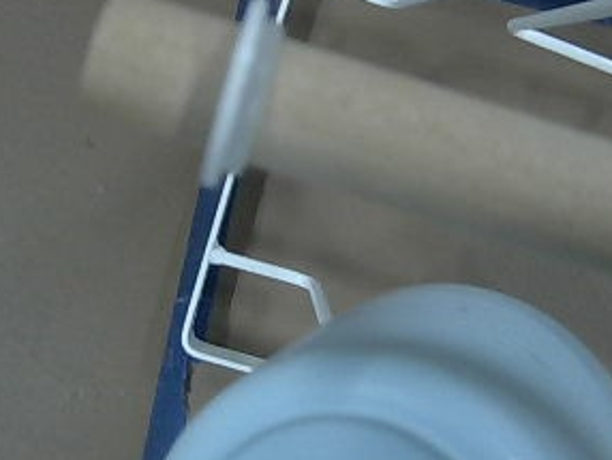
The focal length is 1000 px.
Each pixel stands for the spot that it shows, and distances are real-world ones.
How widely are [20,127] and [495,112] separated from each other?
189 millimetres

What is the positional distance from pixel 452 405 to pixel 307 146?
0.134 feet

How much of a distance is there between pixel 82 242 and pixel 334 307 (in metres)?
0.071

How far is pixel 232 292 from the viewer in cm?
27.1

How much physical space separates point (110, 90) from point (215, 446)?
0.048m

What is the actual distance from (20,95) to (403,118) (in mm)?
186

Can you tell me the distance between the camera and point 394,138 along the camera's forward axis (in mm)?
102

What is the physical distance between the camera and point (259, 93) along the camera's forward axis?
3.97 inches

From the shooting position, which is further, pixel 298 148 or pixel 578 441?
pixel 578 441

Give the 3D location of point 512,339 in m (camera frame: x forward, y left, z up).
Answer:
(0.150, -0.031, -0.016)

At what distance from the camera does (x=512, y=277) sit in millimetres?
273

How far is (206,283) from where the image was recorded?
0.271 m

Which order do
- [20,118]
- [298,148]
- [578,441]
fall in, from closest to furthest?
[298,148] → [578,441] → [20,118]

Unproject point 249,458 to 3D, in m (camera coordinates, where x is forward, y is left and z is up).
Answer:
(0.124, 0.007, -0.028)

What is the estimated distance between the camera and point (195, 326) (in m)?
0.272

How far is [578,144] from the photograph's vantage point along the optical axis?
10.4cm

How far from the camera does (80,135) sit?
26.6 cm

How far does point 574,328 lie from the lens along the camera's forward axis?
0.901ft

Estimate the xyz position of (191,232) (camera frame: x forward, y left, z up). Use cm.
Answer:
(26.9, 3.1, -0.1)

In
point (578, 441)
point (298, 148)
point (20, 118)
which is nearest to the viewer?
point (298, 148)

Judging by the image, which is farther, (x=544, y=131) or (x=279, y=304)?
(x=279, y=304)

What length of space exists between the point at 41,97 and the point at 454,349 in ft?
0.550
